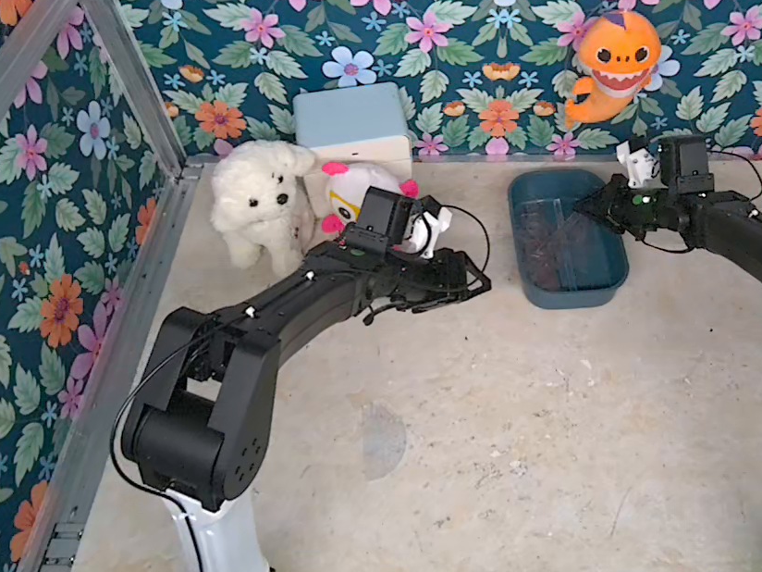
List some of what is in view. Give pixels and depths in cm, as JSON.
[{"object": "orange shark plush toy", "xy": [620, 50], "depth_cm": 98.6}]
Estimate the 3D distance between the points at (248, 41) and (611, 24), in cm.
56.6
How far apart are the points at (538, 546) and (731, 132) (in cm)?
79.1
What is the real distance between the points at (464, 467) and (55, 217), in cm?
66.2
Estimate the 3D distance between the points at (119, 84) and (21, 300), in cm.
39.2
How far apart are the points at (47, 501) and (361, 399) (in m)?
0.433
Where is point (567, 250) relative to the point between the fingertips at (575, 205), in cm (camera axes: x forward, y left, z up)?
4.5, 0.6, -7.2
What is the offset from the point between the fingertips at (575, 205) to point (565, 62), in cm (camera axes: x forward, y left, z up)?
6.1, 0.6, 23.6
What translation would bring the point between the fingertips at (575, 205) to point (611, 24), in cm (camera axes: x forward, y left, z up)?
-7.3, -4.0, 25.9
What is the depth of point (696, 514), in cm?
84.7
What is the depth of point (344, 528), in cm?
83.9
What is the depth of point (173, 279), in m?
1.075
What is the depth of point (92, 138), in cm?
103.0
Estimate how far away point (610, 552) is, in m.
0.822
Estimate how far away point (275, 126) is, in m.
1.214
